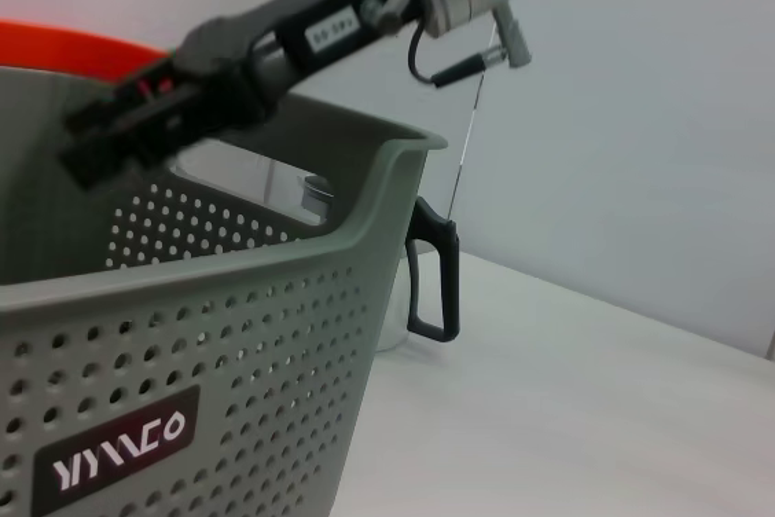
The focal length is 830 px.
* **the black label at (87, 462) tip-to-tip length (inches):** 2.2
